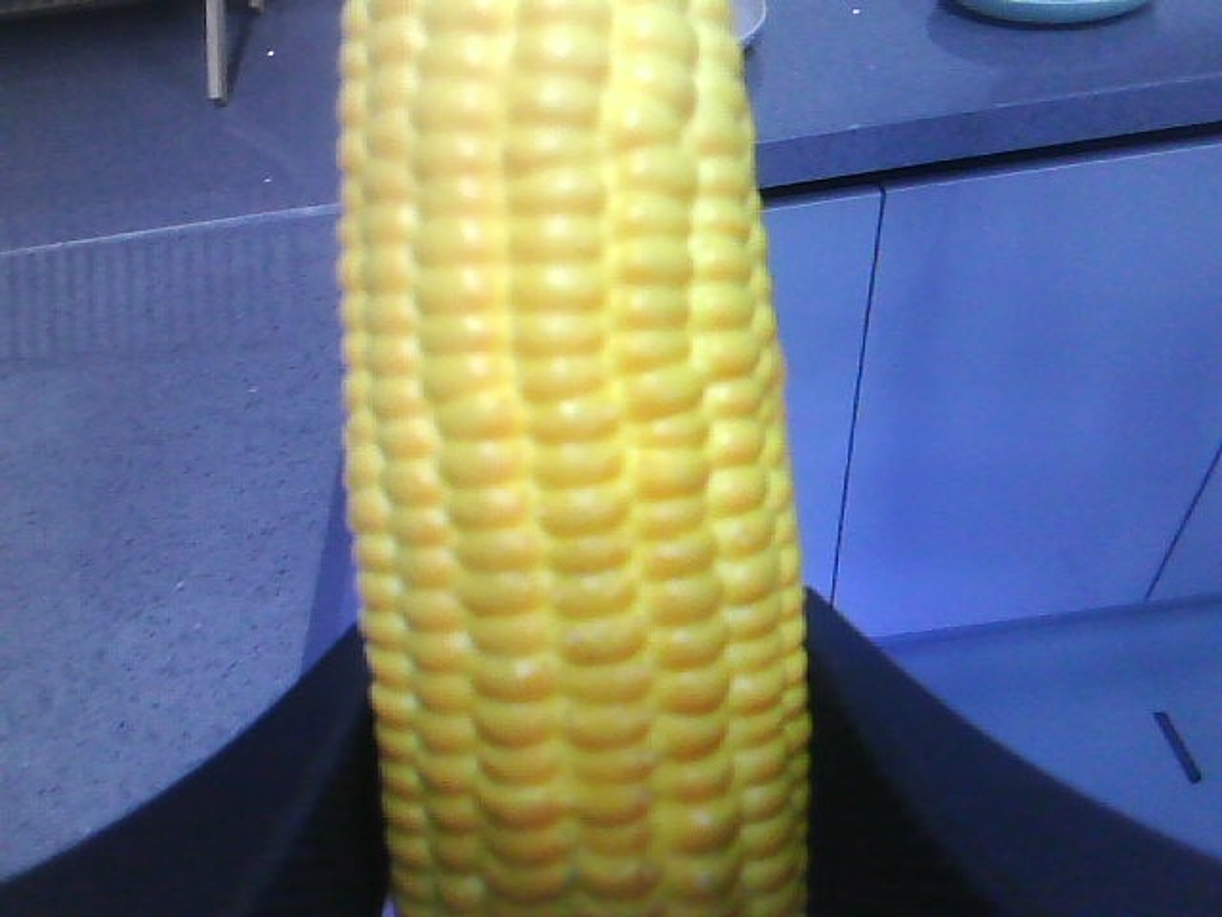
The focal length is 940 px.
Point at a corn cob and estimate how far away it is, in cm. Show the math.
Position in the image: (569, 495)
Edges: (348, 470), (784, 446)
Span in the image = sqrt((784 - 348)^2 + (470 - 446)^2) = 437 px
Physical span ≈ 4.4 cm
Depth = focal length * physical span / span in the image = 940 * 4.4 / 437 = 9.5 cm
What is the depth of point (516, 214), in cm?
8.5
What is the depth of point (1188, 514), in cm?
109.6
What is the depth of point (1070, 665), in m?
1.244
